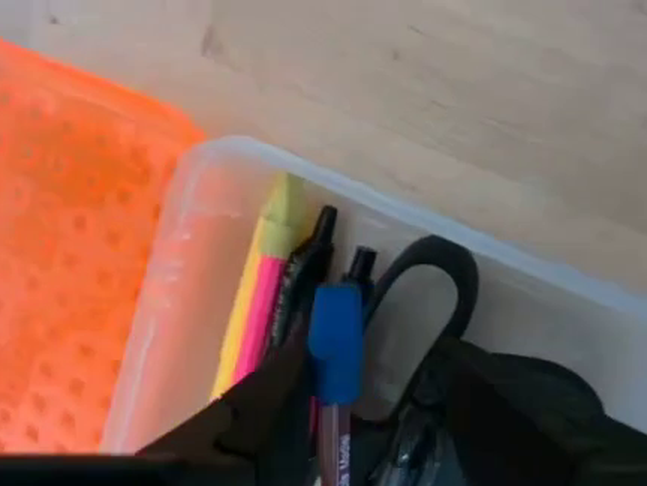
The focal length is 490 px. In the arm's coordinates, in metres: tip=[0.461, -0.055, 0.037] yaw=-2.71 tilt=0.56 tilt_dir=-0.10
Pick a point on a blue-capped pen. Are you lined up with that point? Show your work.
Blue-capped pen: pixel (333, 345)
Spot straight below the gripper: (375, 355)
Offset right in the picture ~ -0.002 m
Offset up in the picture ~ 0.005 m
Picture right, in the arm's axes = (cos(yaw), sin(yaw)) = (cos(-2.71), sin(-2.71)) = (-0.908, -0.418)
Picture up, in the arm's axes = (-sin(yaw), cos(yaw)) = (0.418, -0.908)
Move = offset right * picture right + offset up * picture up = -0.002 * (-0.908, -0.418) + 0.005 * (0.418, -0.908) = (0.004, -0.004) m
New position = tip + move = (0.461, -0.055) + (0.004, -0.004) = (0.465, -0.059) m
Length of the move = sqrt(0.004**2 + (-0.004)**2) = 0.006 m
Lined up (within 0.02 m)? 0.006 < 0.02, so yes
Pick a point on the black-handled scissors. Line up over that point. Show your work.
Black-handled scissors: pixel (424, 293)
Spot straight below the gripper: (375, 355)
Offset right in the picture ~ 0.001 m
Offset up in the picture ~ 0.011 m
Picture right, in the arm's axes = (cos(yaw), sin(yaw)) = (cos(-2.71), sin(-2.71)) = (-0.908, -0.418)
Picture up, in the arm's axes = (-sin(yaw), cos(yaw)) = (0.418, -0.908)
Move = offset right * picture right + offset up * picture up = 0.001 * (-0.908, -0.418) + 0.011 * (0.418, -0.908) = (0.004, -0.010) m
New position = tip + move = (0.461, -0.055) + (0.004, -0.010) = (0.465, -0.065) m
Length of the move = sqrt(0.004**2 + (-0.010)**2) = 0.011 m
Already lined up (within 0.02 m)? 0.011 < 0.02, so yes
